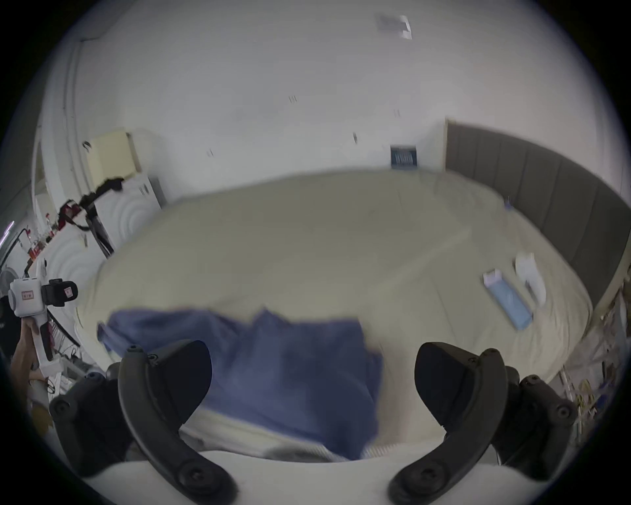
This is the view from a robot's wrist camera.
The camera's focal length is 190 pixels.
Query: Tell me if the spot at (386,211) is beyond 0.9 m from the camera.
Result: No.
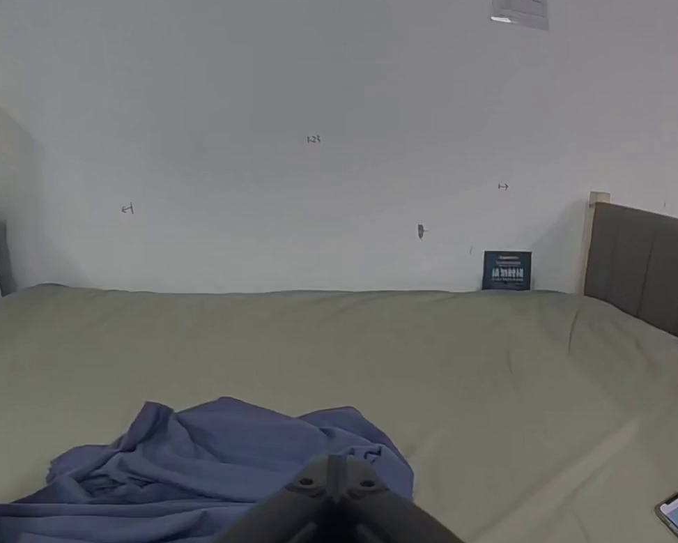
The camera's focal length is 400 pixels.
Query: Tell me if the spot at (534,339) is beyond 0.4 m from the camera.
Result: Yes.
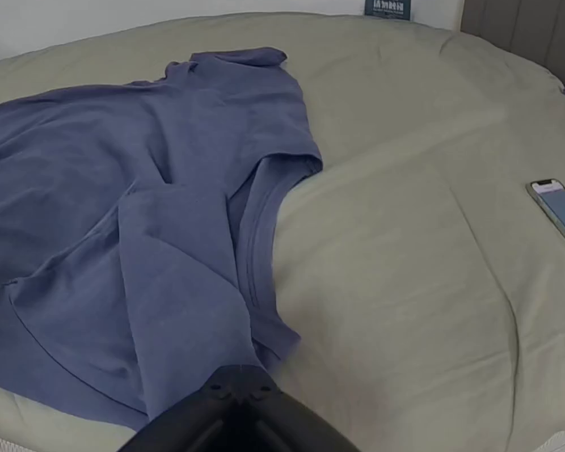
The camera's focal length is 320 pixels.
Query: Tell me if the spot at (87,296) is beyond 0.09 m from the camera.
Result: Yes.
